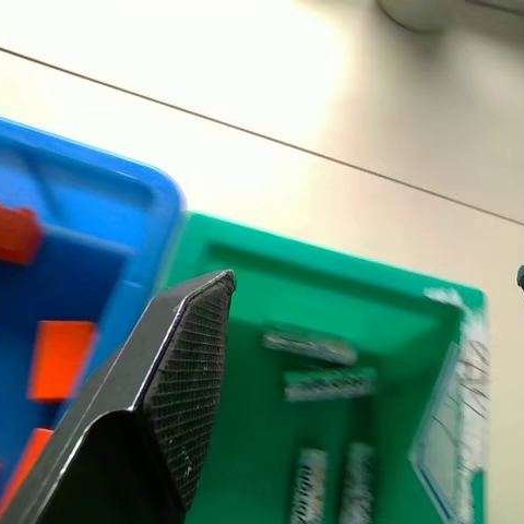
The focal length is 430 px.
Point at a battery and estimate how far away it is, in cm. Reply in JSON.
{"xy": [311, 468], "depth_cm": 20.3}
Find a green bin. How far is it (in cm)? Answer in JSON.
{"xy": [438, 341], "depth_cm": 18.2}
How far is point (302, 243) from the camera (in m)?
0.17
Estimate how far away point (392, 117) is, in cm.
32.8
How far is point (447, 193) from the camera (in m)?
0.31
